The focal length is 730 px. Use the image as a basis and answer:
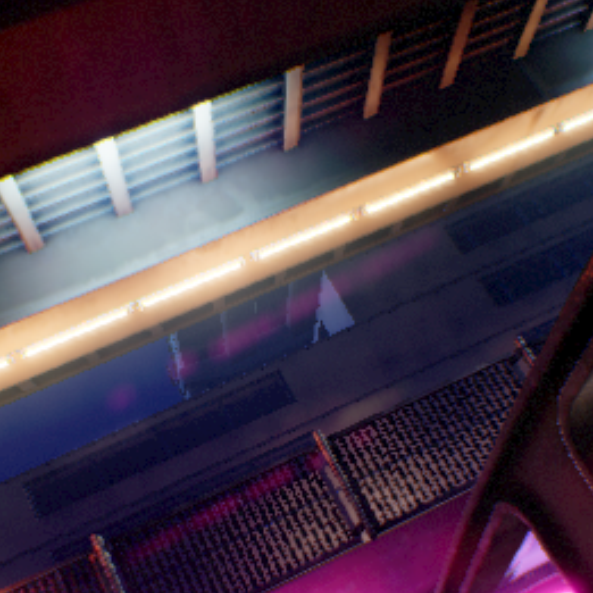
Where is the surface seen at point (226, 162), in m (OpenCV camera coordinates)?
(-1.41, -2.50, 14.76)

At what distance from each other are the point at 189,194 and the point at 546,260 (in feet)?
78.4

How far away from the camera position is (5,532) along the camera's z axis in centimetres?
2611

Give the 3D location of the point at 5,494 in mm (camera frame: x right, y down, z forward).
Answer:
(-11356, 7697, 26870)

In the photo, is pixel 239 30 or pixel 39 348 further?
pixel 39 348

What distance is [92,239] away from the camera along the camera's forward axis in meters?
13.8

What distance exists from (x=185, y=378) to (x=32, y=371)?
42.2 meters

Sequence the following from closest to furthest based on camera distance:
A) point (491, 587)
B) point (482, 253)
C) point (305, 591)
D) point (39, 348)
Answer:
point (491, 587) → point (305, 591) → point (39, 348) → point (482, 253)

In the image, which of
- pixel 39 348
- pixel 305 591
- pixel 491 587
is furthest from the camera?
pixel 39 348

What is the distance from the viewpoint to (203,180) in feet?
47.2

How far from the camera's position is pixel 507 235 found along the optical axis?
33.9m

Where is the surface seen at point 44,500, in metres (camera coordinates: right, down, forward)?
(-10.20, 8.25, 27.85)

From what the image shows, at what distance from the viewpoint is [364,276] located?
107ft

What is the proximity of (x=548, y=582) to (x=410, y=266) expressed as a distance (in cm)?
2766

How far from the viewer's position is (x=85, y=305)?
13483 millimetres

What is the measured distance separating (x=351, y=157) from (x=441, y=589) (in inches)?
444

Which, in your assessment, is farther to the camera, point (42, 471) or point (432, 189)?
point (42, 471)

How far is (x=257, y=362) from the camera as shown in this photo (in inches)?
2245

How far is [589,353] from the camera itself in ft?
7.67

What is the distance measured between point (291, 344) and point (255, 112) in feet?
145

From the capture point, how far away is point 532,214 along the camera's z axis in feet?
116

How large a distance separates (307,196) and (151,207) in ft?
9.83

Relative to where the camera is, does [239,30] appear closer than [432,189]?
Yes
